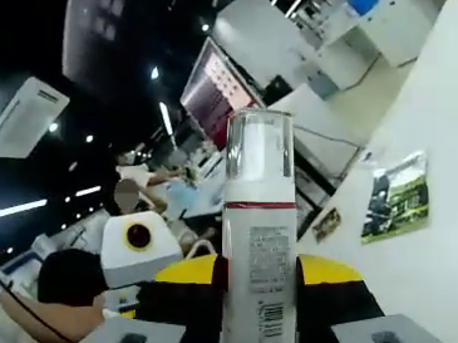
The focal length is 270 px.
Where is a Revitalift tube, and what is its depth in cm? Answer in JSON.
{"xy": [260, 217], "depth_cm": 10.0}
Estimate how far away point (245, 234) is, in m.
0.10
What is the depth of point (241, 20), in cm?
449.7
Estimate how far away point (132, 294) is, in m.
0.16
